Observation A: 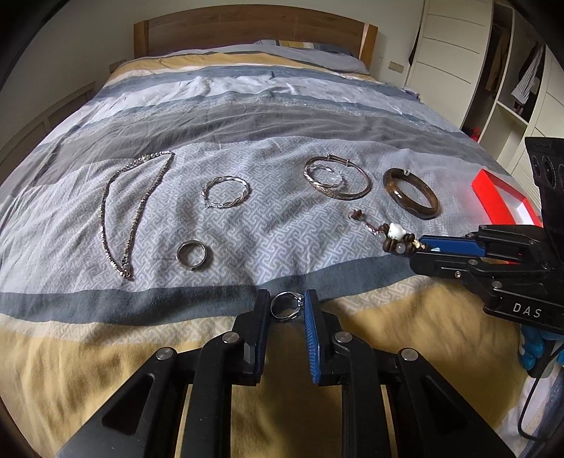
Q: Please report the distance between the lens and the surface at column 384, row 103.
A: ~54.8 cm
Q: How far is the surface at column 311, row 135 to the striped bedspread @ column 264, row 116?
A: ~8.5 cm
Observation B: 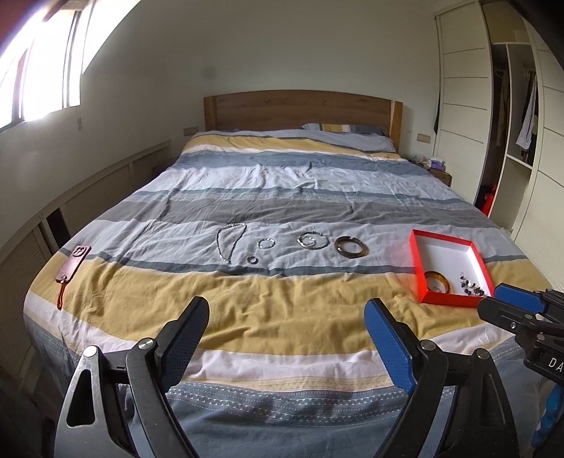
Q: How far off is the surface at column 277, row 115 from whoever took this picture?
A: ~171.4 cm
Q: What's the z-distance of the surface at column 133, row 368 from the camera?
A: ~5.3 cm
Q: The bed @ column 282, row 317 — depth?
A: ~32.7 cm
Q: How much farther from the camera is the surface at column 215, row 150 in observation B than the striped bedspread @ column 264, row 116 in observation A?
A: 105.7 cm
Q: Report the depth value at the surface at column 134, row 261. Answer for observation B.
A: ~42.4 cm
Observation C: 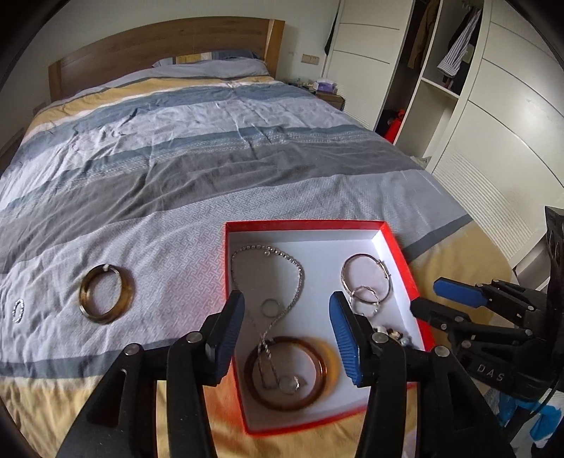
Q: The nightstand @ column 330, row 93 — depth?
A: ~146.9 cm
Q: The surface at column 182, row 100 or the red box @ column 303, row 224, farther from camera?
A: The surface at column 182, row 100
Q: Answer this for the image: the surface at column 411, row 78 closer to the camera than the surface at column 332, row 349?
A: No
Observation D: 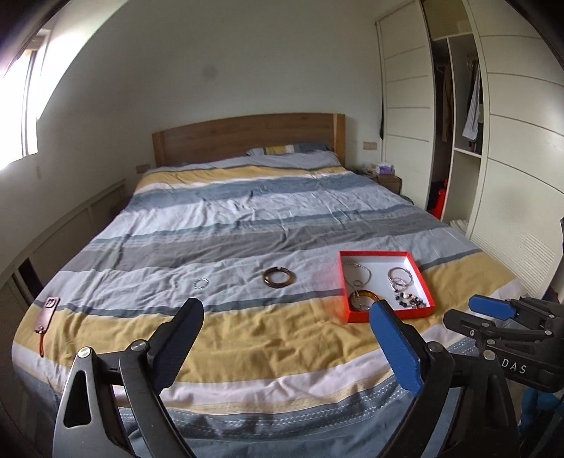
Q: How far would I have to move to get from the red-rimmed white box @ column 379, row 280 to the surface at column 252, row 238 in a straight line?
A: ~42.5 cm
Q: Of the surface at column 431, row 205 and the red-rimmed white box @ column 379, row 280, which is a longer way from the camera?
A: The surface at column 431, row 205
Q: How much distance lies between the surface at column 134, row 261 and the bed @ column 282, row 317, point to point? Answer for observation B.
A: ~37.5 cm
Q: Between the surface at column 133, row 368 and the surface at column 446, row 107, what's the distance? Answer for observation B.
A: ~256.5 cm
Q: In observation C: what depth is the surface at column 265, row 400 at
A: ~15.4 cm
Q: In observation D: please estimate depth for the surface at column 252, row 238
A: ~72.7 cm
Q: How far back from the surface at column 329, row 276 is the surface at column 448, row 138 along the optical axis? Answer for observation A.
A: ~31.8 cm
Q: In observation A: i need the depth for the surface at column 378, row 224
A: ~16.7 cm
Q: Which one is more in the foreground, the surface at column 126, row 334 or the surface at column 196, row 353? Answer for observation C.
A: The surface at column 196, row 353
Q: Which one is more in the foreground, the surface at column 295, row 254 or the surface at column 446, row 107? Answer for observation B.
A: The surface at column 295, row 254
